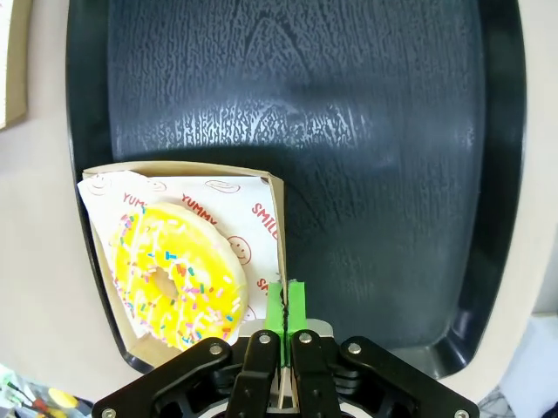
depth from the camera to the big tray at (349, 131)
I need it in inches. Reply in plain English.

About 7.1 in from the camera.

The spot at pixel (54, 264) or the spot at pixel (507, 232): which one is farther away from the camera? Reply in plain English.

It's the spot at pixel (54, 264).

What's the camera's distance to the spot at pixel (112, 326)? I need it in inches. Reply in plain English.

Approximately 7.9 in.

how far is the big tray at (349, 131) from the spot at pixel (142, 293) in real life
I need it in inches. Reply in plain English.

They're about 6.2 in apart.

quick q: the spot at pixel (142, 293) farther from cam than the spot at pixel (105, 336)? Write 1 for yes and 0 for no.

0

